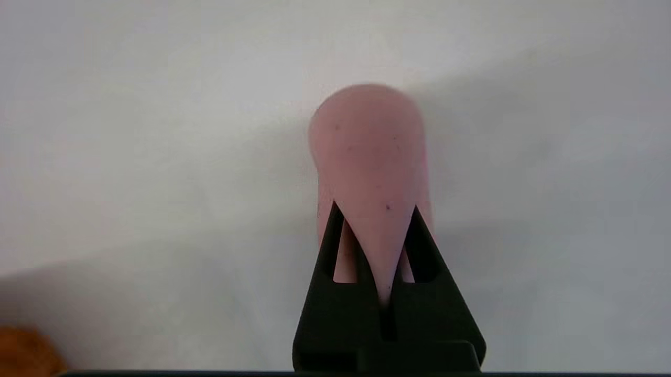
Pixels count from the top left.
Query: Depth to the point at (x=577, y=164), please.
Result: 17.7 cm
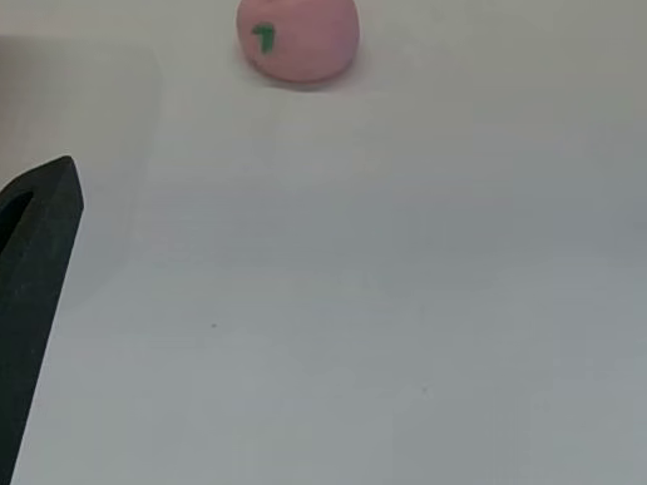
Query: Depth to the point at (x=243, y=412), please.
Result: 28.4 cm
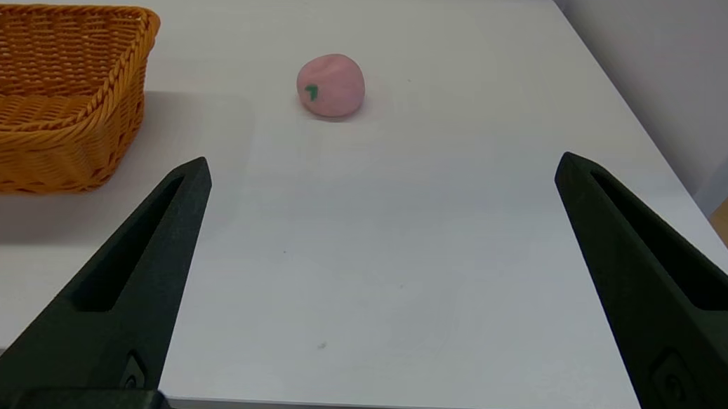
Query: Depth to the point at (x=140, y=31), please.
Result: 37.0 cm
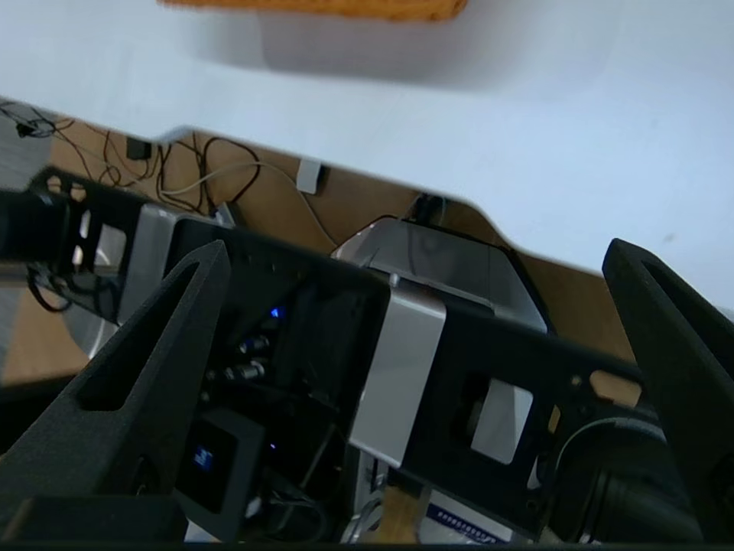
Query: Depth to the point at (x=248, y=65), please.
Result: 50.2 cm
